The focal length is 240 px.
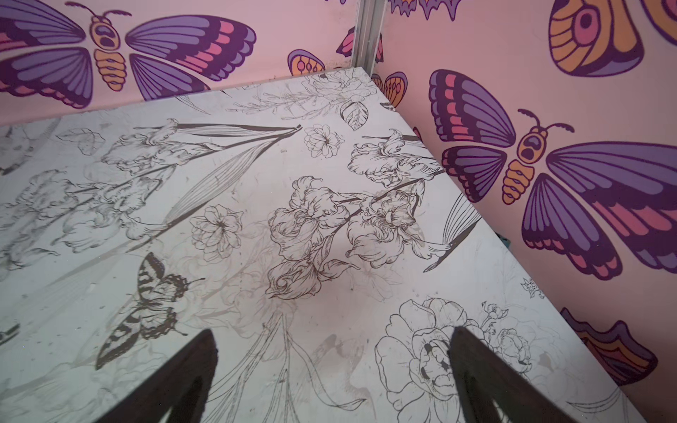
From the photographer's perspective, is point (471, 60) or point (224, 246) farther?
point (471, 60)

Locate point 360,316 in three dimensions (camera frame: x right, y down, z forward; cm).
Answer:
(2.6, 9.4, 22.1)

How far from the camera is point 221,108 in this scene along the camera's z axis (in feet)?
1.193

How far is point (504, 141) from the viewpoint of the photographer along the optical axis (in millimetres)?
271

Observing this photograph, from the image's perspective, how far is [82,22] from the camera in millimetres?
305

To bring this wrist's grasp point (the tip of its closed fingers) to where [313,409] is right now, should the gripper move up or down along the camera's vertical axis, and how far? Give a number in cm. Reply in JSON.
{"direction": "down", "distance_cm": 9.5}

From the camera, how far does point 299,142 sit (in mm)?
336

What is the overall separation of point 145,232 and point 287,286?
162 millimetres

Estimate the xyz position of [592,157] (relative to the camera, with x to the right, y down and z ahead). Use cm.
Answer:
(22.3, -4.0, 20.3)

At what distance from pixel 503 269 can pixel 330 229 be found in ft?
0.623

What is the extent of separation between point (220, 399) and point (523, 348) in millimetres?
263

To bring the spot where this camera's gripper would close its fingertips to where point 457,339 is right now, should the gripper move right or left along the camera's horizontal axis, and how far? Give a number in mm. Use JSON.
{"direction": "right", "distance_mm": 47}

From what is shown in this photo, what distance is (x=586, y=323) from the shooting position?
24.3 cm

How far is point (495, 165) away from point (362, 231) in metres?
0.181

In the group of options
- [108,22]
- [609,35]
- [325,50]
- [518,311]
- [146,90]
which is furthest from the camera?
[325,50]

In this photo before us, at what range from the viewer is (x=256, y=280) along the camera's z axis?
0.761ft

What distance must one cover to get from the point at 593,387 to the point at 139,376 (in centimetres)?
37.7

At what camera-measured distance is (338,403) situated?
0.612 feet

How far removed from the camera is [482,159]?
30.3 cm

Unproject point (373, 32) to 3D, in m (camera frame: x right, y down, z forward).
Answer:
(0.075, -0.296, 0.430)

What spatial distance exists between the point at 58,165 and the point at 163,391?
374 millimetres

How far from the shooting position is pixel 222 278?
230mm

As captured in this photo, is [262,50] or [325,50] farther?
[325,50]

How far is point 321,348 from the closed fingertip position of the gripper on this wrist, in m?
0.127

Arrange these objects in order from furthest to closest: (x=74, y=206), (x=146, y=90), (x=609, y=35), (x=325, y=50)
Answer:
(x=325, y=50)
(x=146, y=90)
(x=74, y=206)
(x=609, y=35)

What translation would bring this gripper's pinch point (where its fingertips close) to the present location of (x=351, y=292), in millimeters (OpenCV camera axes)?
(18, 27, 137)

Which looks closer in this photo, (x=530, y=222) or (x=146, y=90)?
(x=530, y=222)
